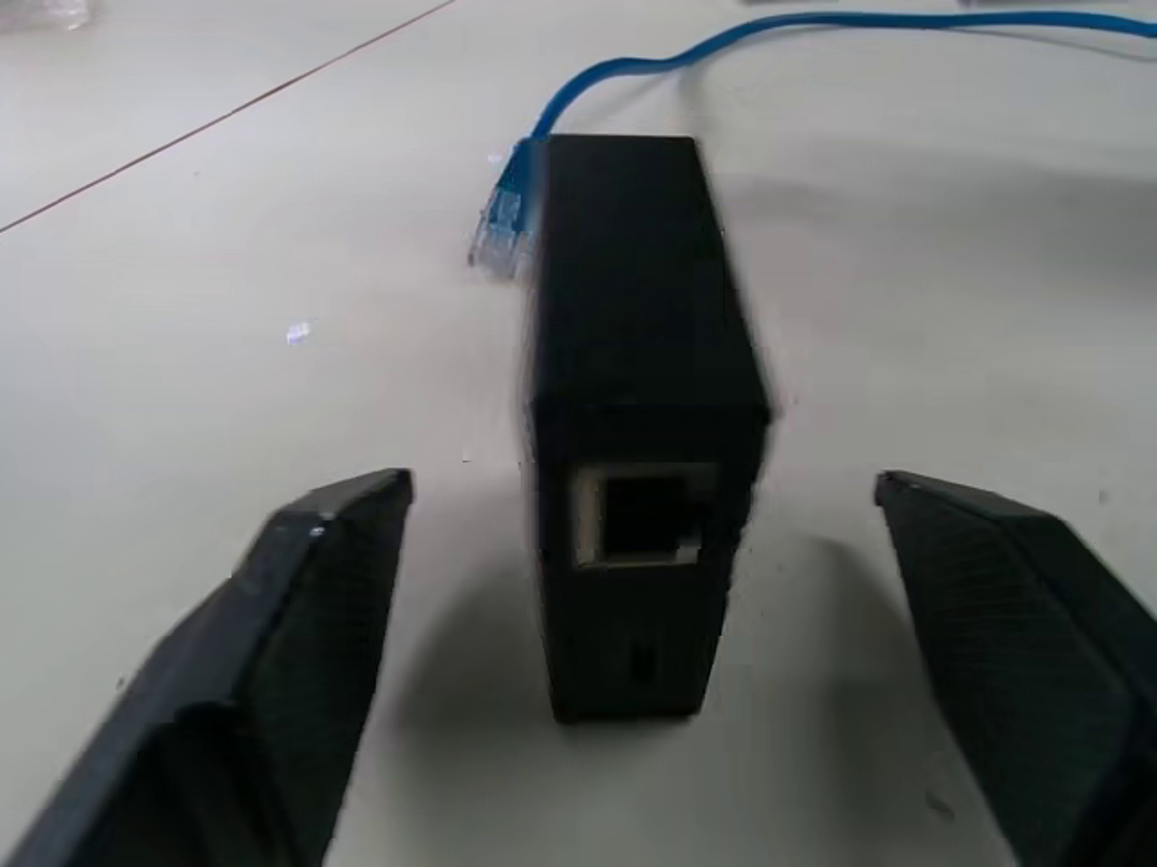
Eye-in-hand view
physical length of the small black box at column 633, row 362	0.072 metres.
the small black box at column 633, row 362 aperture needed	0.020 metres.
